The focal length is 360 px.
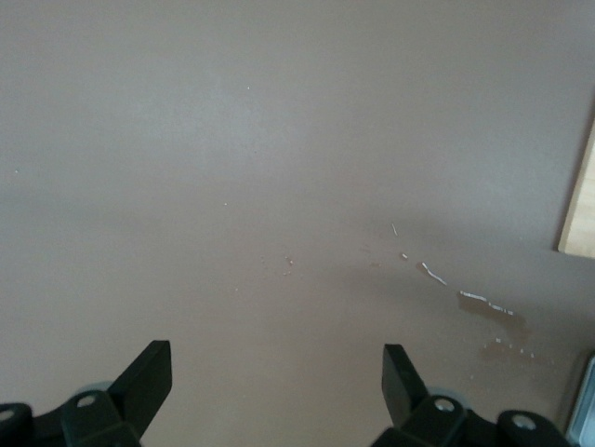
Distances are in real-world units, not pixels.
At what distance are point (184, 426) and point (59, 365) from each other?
0.802ft

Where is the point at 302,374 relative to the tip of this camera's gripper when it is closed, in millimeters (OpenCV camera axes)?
(14, 182, 433)

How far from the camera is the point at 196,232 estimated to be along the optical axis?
1.878 feet

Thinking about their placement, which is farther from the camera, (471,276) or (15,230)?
(15,230)

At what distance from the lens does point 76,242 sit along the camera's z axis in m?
0.590

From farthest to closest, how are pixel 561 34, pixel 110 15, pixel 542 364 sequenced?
pixel 542 364 → pixel 110 15 → pixel 561 34

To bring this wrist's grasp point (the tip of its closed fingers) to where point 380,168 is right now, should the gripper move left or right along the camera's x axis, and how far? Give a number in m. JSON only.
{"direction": "right", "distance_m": 0.130}

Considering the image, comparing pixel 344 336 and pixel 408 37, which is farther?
pixel 344 336

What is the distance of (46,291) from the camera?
0.608m

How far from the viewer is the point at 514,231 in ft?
1.758

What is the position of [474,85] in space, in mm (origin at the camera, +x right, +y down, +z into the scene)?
(248, -202, 509)

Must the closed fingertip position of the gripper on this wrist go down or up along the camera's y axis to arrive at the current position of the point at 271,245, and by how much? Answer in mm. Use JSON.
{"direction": "up", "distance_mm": 34}

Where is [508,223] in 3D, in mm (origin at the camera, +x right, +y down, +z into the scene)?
(310, -5, 535)

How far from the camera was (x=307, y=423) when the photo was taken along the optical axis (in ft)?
2.002

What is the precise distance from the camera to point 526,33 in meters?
0.494

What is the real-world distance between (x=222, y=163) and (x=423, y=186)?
30.5 cm

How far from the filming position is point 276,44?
1.703ft

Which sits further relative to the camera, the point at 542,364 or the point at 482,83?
the point at 542,364

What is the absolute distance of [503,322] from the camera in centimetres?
55.8

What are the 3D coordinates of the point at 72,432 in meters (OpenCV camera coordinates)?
(-0.061, 0.055, 0.096)

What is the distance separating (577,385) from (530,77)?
1.563ft

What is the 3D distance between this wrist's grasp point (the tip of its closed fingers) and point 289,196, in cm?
40.4

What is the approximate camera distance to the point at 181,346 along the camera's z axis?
0.606 m

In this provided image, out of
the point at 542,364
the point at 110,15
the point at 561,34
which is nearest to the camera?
the point at 561,34

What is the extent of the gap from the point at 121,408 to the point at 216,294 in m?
0.481

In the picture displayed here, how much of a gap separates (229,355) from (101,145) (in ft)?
1.293

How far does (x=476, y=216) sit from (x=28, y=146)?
70.7 cm
